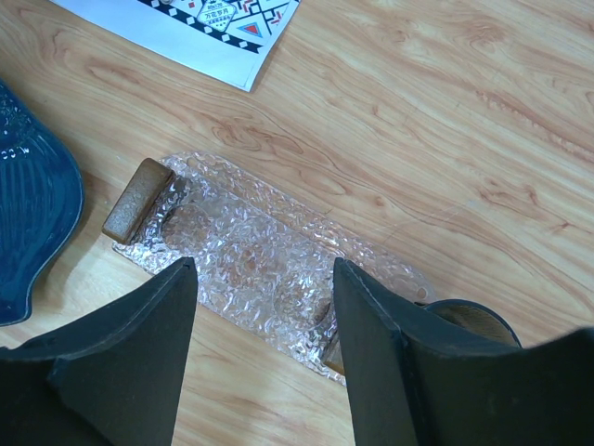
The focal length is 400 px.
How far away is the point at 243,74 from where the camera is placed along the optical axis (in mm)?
352

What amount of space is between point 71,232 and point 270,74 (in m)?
0.217

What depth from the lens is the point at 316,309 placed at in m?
0.341

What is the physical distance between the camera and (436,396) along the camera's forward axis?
61mm

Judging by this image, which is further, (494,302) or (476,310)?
(494,302)

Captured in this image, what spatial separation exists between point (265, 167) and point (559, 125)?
274 millimetres

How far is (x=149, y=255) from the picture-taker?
0.324 m

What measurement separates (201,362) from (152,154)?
0.183m

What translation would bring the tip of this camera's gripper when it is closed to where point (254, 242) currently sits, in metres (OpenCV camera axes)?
(-0.019, -0.001, 0.191)

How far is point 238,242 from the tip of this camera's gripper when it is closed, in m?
0.191

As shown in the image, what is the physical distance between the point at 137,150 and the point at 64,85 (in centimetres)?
9.0

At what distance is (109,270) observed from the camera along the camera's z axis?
32.7cm

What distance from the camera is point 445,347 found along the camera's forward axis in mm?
71

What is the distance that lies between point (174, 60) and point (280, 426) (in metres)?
0.330

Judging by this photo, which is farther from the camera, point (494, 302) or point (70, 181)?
point (494, 302)

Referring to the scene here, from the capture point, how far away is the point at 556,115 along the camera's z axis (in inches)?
15.17

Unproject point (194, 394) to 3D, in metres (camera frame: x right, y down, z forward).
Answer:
(-0.086, 0.143, 0.326)

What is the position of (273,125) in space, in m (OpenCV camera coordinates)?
(-0.022, -0.087, 0.355)

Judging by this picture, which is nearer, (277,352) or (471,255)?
(277,352)

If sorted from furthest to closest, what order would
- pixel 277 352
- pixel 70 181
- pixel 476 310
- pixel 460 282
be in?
pixel 460 282
pixel 277 352
pixel 70 181
pixel 476 310

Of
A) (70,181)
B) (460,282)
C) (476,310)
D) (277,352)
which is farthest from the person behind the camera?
(460,282)

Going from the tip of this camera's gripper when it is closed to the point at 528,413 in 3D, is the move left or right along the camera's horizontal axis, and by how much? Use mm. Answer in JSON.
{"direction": "right", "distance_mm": 43}

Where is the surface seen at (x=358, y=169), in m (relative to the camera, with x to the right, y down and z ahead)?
(0.054, -0.047, 0.360)

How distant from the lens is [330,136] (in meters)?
0.360

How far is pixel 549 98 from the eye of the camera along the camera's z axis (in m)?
0.386

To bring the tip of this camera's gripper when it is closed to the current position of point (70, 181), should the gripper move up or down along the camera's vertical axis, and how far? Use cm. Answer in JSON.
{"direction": "up", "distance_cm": 5.0}
